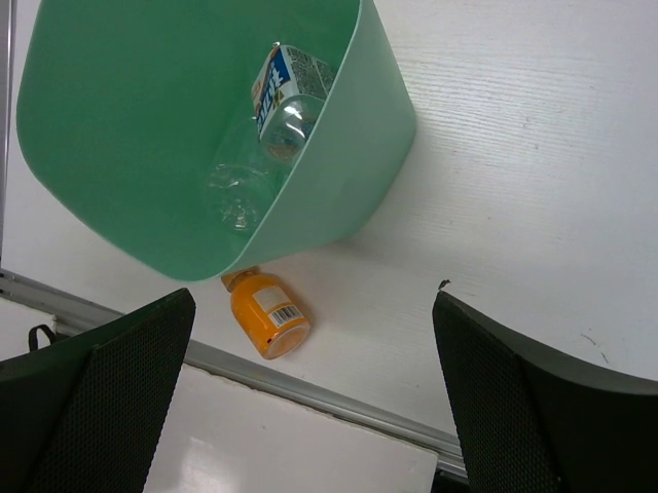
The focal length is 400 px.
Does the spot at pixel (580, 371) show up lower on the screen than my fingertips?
Yes.
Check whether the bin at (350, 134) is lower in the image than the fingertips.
No.
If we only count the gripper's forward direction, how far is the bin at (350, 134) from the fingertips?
~0.124 metres.
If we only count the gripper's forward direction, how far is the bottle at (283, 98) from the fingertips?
~0.194 metres.
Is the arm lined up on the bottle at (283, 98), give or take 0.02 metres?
No.
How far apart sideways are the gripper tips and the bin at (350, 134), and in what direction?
Right by 0.018 metres.
